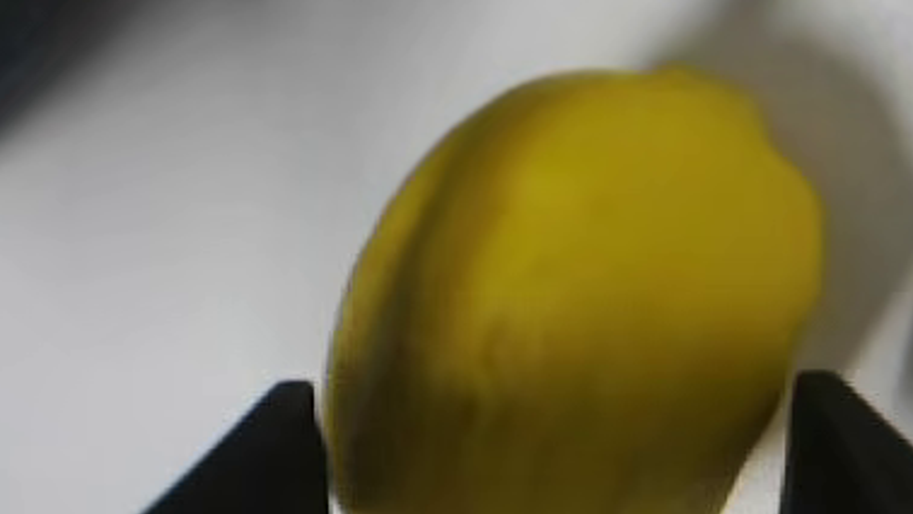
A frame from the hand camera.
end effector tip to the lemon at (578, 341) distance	2.0 centimeters
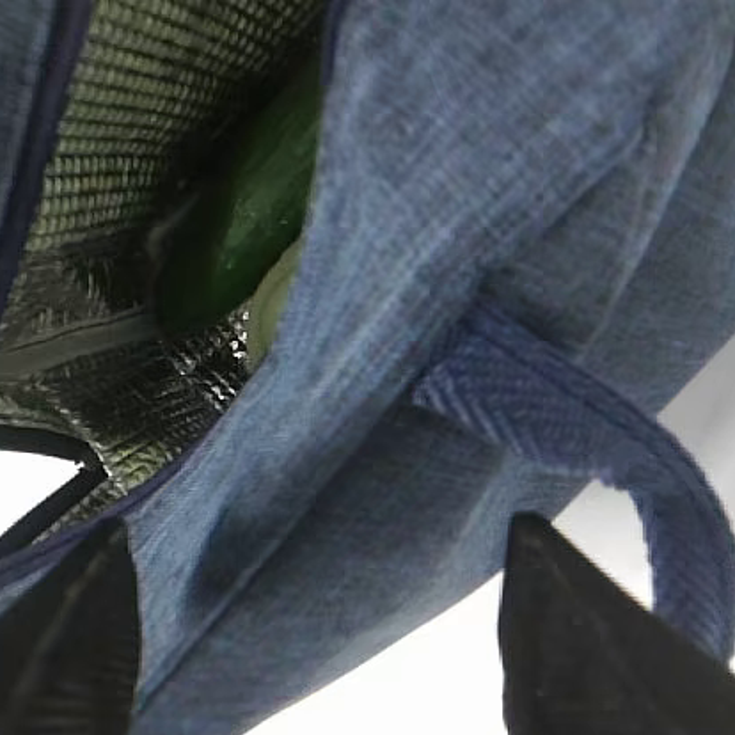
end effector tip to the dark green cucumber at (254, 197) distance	15.3 centimeters
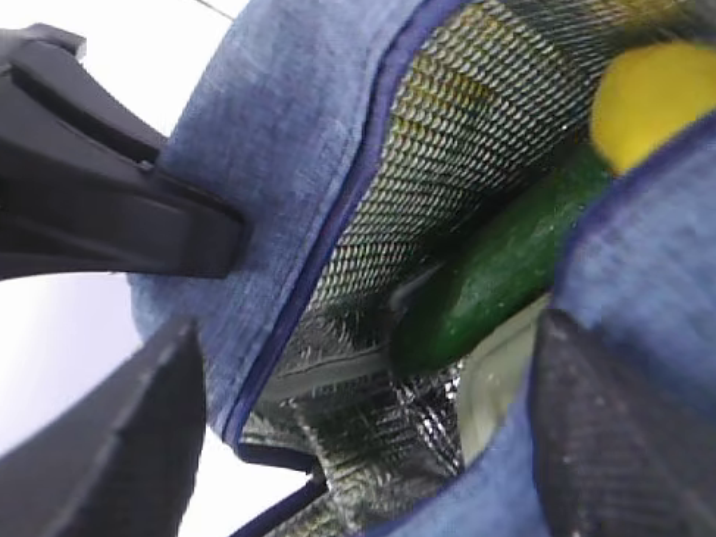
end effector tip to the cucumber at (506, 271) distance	15.1 centimeters
